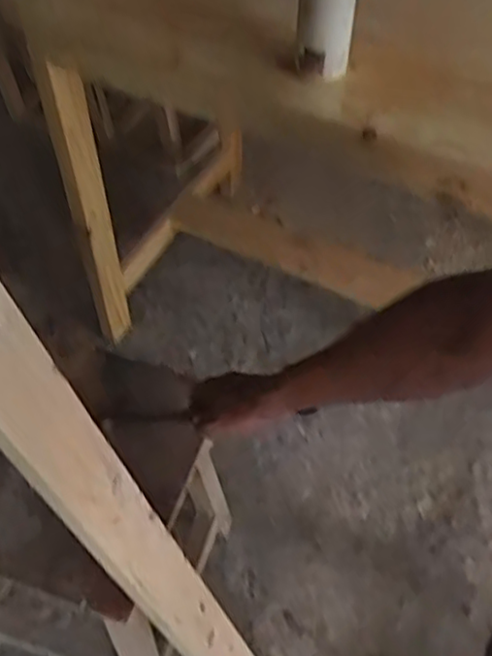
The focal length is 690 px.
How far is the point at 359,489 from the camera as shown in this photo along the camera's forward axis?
4.400 feet

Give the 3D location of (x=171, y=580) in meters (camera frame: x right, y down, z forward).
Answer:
(-0.081, 0.272, 0.770)

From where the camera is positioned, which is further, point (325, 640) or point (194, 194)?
point (194, 194)

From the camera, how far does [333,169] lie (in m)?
1.77

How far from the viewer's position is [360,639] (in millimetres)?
1158

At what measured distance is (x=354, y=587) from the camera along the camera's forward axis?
120.4cm

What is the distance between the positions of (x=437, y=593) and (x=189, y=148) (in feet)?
4.03

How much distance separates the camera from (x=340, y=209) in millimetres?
1687

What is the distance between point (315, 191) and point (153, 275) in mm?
482

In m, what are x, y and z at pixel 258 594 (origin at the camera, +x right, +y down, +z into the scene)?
(0.022, 0.456, 1.227)

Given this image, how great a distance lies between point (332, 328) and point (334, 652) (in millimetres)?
650

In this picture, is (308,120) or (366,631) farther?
(366,631)

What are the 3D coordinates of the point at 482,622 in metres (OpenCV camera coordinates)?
(0.393, 0.487, 1.187)

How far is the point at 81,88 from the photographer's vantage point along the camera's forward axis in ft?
3.81

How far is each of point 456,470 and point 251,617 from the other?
46.6 cm

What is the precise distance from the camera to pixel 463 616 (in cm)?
119.0

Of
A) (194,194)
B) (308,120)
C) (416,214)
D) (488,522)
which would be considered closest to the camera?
(308,120)

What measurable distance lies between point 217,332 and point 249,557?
0.48 m

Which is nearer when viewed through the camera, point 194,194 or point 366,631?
point 366,631

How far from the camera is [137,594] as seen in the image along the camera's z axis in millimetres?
722

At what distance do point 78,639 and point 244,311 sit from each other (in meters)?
0.74

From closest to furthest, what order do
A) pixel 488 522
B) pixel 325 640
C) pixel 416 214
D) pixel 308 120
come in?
1. pixel 308 120
2. pixel 325 640
3. pixel 488 522
4. pixel 416 214

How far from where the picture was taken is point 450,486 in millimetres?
1323
